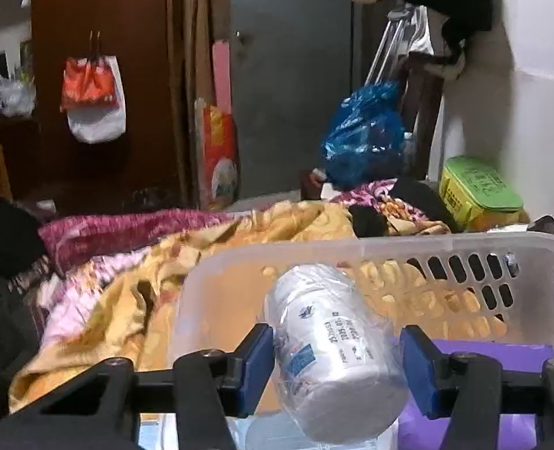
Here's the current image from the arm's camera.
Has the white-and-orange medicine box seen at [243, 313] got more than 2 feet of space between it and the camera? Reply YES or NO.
white-and-orange medicine box not found
I'm trying to figure out how much farther back the point at [328, 113] is than the point at [79, 41]. Any idea?
2.1 feet
Find out if the point at [114, 197] is farther than 20 feet from the camera
Reply YES or NO.
NO
Could you figure out which of the point at [428, 213] and the basket seen at [451, 242] is farther away?
the point at [428, 213]
